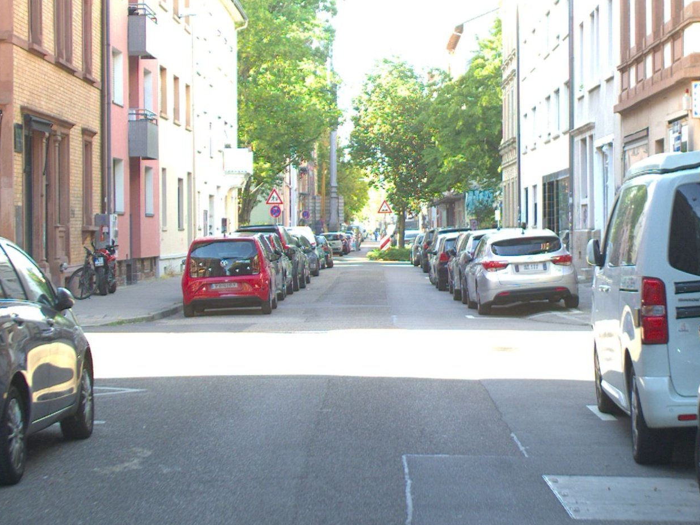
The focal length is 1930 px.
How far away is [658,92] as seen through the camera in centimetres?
3880

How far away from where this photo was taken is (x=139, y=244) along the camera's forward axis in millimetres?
48808

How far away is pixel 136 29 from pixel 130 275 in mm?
8335

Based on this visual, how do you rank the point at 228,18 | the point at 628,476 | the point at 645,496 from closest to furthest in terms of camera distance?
the point at 645,496
the point at 628,476
the point at 228,18

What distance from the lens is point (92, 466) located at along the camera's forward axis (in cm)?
1222

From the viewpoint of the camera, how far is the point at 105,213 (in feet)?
144

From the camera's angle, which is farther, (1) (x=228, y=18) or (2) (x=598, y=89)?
(1) (x=228, y=18)

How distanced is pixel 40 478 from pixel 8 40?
75.5 feet

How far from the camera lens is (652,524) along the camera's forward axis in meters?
9.82

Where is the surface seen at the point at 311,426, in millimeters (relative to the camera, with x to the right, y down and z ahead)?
(-285, 1215, 14383)

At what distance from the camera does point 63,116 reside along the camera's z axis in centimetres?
3678

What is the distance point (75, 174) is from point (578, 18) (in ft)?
73.0

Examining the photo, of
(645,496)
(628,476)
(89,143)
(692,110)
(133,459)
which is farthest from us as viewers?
(89,143)

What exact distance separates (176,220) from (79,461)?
145ft

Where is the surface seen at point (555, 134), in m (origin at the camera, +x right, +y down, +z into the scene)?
(7.00, -4.31, 65.53)

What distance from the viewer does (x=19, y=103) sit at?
34010mm

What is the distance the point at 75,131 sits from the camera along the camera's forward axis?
129 ft

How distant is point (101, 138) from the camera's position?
42.8m

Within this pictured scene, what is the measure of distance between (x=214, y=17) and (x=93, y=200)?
2692 cm

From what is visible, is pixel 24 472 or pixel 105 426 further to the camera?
pixel 105 426

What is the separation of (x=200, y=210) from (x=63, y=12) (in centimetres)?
2665

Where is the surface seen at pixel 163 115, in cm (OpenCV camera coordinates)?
(-516, -404, 5350)

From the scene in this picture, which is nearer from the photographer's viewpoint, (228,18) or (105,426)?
(105,426)
